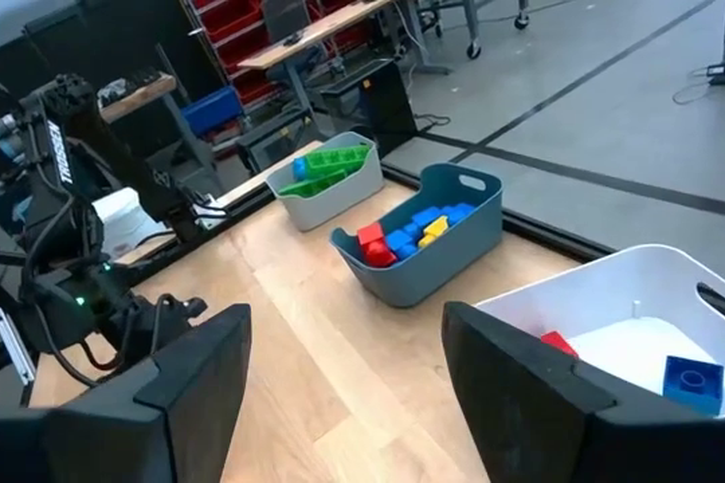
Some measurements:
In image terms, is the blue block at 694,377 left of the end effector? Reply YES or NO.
NO
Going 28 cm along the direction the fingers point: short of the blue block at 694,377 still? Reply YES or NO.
NO
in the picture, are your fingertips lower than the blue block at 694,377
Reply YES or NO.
NO
